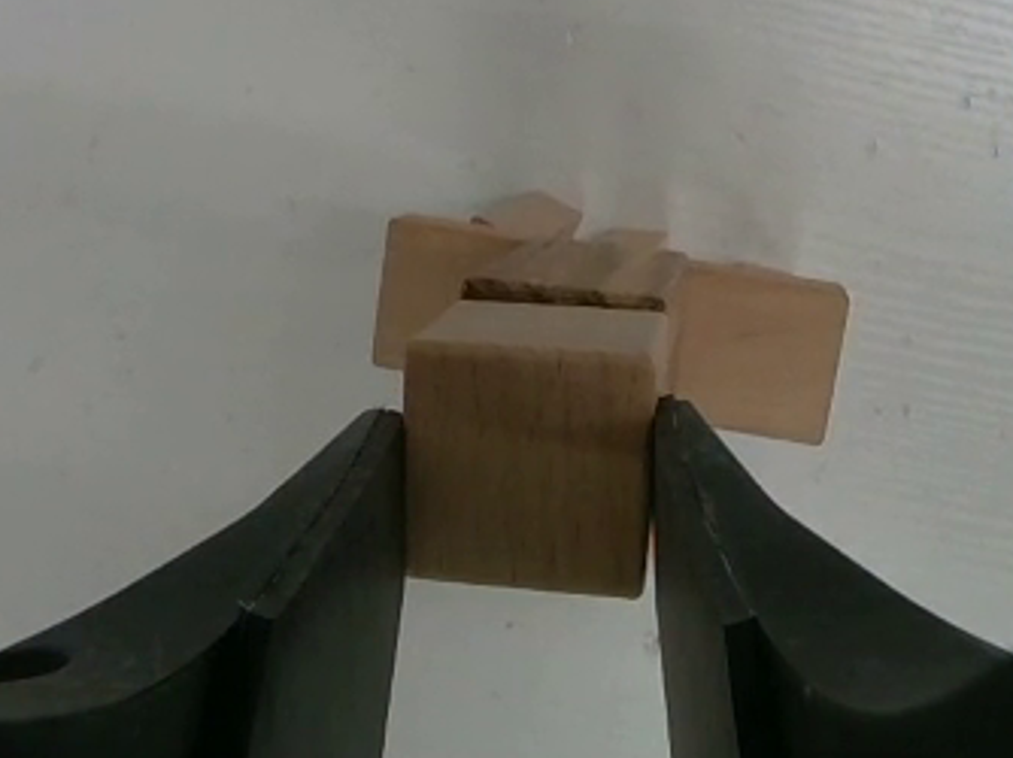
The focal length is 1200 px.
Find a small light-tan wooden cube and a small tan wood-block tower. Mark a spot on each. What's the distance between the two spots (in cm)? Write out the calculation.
Small light-tan wooden cube: at (529, 401), depth ≈ 13.9 cm
Small tan wood-block tower: at (544, 341), depth ≈ 14.3 cm
Offset in the image plane ≈ 0.7 cm
Depth offset = 14.3 - 13.9 = 0.4 cm
Total distance = √(offset in the image plane² + depth offset²) = √(0.7² + 0.4²) = 0.8 cm
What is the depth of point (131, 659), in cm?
7.4
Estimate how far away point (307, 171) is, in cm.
32.6
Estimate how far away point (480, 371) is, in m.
0.139
